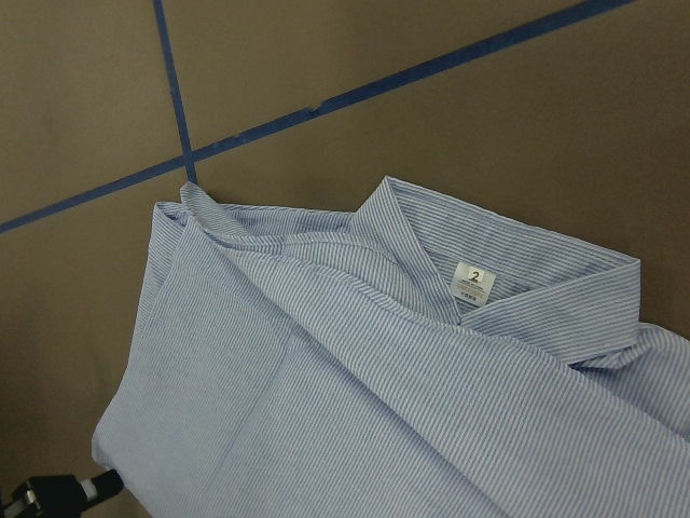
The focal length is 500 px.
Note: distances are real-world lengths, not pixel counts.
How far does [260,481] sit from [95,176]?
32.5 cm

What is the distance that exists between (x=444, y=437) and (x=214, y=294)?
21.0cm

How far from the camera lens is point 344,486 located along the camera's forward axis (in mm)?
340

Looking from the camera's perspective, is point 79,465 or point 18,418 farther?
point 18,418

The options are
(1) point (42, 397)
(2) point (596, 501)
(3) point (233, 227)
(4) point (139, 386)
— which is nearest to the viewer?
(2) point (596, 501)

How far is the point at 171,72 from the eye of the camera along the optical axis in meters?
0.432

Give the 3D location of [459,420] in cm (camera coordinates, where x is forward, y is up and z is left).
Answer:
(29.1, -9.5, -6.6)

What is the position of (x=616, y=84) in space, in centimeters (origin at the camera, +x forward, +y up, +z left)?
(28.4, 9.9, -15.4)

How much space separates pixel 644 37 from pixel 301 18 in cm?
22.6

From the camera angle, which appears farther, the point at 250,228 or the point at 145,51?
the point at 145,51

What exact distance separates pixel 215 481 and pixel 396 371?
19.5 centimetres

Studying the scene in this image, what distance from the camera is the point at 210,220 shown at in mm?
394

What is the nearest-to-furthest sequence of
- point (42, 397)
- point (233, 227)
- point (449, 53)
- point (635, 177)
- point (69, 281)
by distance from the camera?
point (635, 177)
point (449, 53)
point (233, 227)
point (69, 281)
point (42, 397)

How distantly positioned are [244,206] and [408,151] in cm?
13.9

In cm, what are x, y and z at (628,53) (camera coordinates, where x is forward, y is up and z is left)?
(28.1, 11.5, -15.9)

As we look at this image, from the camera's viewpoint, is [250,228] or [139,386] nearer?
[250,228]

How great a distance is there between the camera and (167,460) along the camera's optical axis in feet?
1.400

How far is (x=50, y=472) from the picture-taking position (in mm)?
553

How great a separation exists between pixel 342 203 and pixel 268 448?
7.52 inches

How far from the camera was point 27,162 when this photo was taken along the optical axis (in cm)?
53.1

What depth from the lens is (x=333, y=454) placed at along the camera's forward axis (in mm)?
344

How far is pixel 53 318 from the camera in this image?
530mm

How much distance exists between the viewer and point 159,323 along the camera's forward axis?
431 mm
